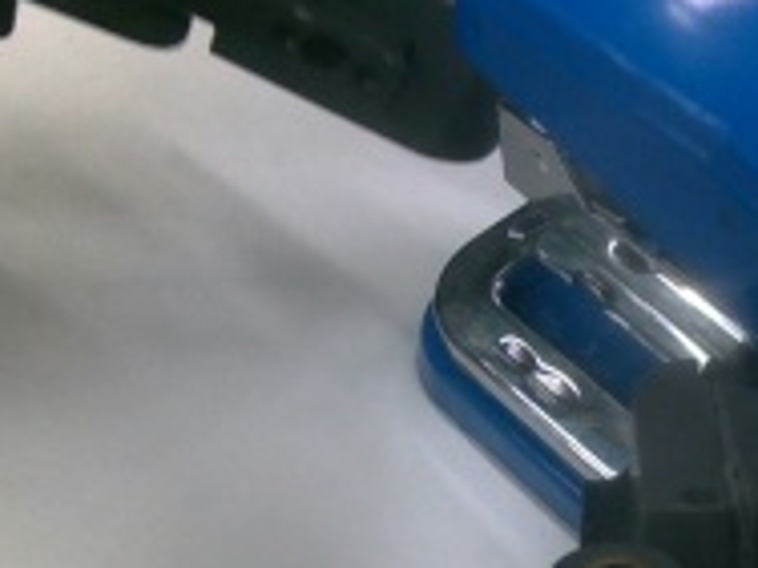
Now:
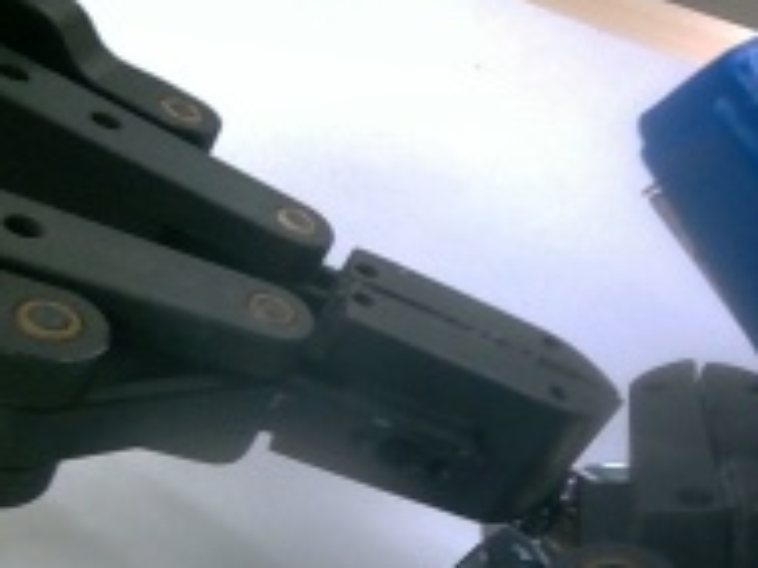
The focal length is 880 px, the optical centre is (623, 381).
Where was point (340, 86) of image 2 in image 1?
out of view
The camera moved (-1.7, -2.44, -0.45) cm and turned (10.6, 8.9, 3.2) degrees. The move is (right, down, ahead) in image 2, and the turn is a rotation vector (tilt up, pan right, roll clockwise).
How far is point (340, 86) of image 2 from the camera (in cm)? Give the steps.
Same point in image 1: out of view, so can't triangulate
Depth ≈ 28.7 cm
